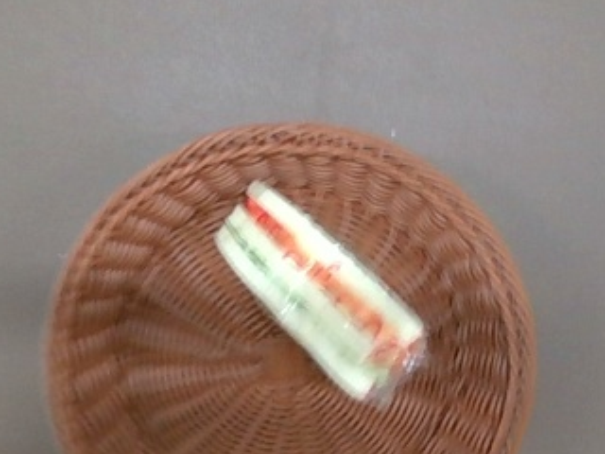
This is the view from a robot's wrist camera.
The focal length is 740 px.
Is the surface at (29, 417) or is the wrapped wedge seen at (322, 296) the farther one from the camera? Answer: surface at (29, 417)
Roughly how far is the surface at (301, 254) from the wrapped wedge seen at (322, 296) in the actual scene in cm? Digits only. Answer: 2.9
Which is closer to the camera if you compare the surface at (558, 87) and the surface at (301, 254)? Answer: surface at (301, 254)
How far away from the viewer does the surface at (112, 409) sit in cm? Digits only. Answer: 46.5
Tell me the distance from the viewpoint to the surface at (390, 195). Use cm. Digits only. Answer: 44.1
which is deeper the surface at (328, 318) or the surface at (216, 193) Answer: surface at (216, 193)
What distance separates the surface at (328, 318) from the surface at (390, 195) in cm? Digits only. Answer: 10.0
